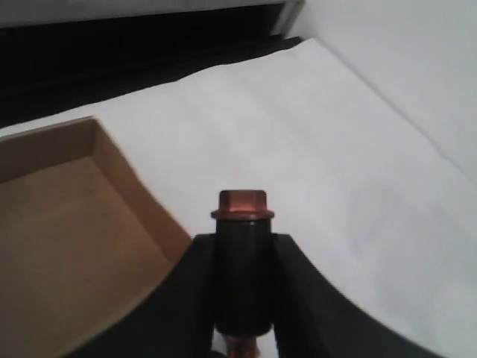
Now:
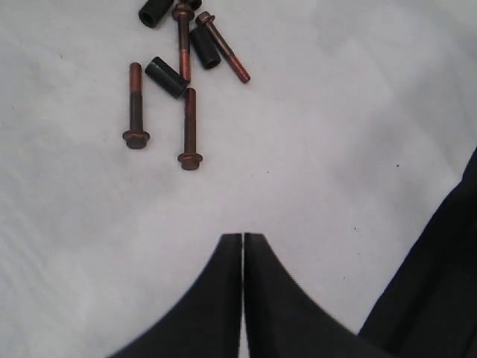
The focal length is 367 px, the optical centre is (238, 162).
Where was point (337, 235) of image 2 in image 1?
out of view
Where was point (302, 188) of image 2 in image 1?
out of view
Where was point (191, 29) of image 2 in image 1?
out of view
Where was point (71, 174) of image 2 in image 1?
out of view
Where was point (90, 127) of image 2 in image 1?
out of view
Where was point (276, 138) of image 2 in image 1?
out of view
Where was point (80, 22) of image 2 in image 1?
out of view
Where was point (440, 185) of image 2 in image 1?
out of view
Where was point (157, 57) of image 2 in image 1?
out of view
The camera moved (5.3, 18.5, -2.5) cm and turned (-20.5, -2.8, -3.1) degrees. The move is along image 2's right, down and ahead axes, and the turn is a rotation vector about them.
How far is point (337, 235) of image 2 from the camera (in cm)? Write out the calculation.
Same point in image 1: out of view, so can't triangulate
Depth ≈ 34.0 cm
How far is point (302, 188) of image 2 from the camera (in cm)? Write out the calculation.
Same point in image 1: out of view, so can't triangulate
Depth ≈ 33.7 cm
